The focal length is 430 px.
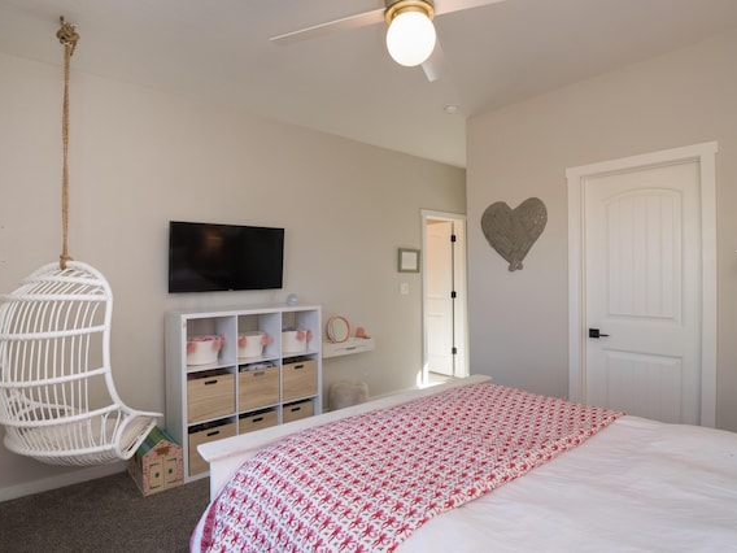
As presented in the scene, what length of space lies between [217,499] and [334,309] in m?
2.62

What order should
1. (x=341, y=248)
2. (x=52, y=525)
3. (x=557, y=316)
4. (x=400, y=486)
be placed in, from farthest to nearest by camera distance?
(x=341, y=248)
(x=557, y=316)
(x=52, y=525)
(x=400, y=486)

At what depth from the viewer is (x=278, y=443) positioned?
1.48 m

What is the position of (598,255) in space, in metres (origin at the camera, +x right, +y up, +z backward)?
(1.55, 0.14, -2.95)

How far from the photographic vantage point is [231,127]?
131 inches

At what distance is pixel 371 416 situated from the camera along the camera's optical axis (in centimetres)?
171

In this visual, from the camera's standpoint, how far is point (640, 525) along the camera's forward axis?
104 centimetres

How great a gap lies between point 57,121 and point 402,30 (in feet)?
7.55

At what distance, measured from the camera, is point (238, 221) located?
3362 millimetres

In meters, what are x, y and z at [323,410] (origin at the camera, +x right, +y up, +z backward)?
(-0.39, -1.17, -3.78)

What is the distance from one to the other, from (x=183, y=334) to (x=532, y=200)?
258 centimetres

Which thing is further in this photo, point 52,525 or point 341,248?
point 341,248

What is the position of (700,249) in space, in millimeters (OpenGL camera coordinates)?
(1891, 152, -2510)

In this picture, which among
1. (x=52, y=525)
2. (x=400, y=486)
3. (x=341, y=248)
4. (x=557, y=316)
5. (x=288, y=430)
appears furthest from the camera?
(x=341, y=248)

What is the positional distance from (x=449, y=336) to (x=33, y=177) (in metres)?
4.35

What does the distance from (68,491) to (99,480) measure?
18 cm

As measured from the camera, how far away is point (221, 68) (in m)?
2.68

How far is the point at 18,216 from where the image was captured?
248cm

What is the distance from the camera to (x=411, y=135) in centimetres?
401

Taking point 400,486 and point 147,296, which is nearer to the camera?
point 400,486

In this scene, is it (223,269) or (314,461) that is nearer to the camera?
(314,461)

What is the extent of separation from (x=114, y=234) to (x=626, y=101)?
3.37m

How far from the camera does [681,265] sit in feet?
8.51
